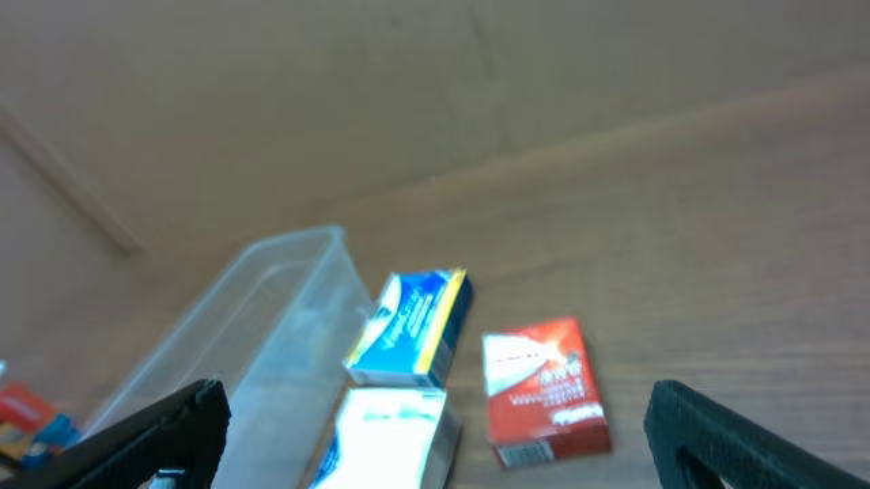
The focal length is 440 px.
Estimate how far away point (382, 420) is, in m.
0.30
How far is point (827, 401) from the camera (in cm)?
24.3
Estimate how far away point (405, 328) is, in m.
0.37
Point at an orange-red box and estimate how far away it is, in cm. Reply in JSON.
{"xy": [548, 421], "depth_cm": 26.2}
